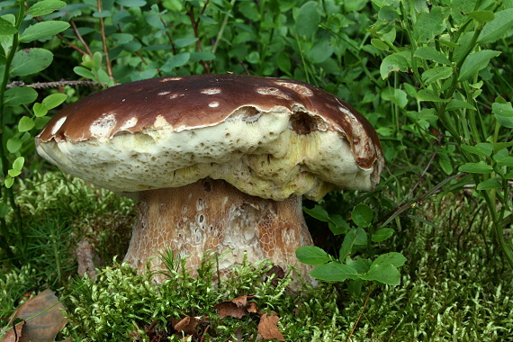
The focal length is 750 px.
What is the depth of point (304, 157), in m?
0.386
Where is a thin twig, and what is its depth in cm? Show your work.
Position in the image: (53, 84)
Opposite edges: (6, 85), (101, 85)
Apparent span = 101 − 6 = 95 px
True span ≈ 5.7 cm
Depth = focal length × true span ÷ apparent span = 750 × 5.7 ÷ 95 = 45.0 cm
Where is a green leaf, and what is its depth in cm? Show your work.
Position in the image: (42, 31)
Opposite edges: (20, 37), (67, 23)
Apparent span = √((67 − 20)² + (37 − 23)²) = 49 px
True span ≈ 2.6 cm
Depth = focal length × true span ÷ apparent span = 750 × 2.6 ÷ 49 = 39.8 cm
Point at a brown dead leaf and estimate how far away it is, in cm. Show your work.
Position in the image: (236, 307)
Opposite edges: (217, 310), (255, 303)
Apparent span = √((255 − 217)² + (310 − 303)²) = 39 px
True span ≈ 2.0 cm
Depth = focal length × true span ÷ apparent span = 750 × 2.0 ÷ 39 = 38.5 cm
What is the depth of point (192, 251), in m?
0.407
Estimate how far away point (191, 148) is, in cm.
35.3
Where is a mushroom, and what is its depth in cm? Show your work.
Position in the image: (217, 161)
Opposite edges: (39, 153), (379, 169)
Apparent span = √((379 − 39)² + (169 − 153)²) = 340 px
True span ≈ 17.5 cm
Depth = focal length × true span ÷ apparent span = 750 × 17.5 ÷ 340 = 38.6 cm
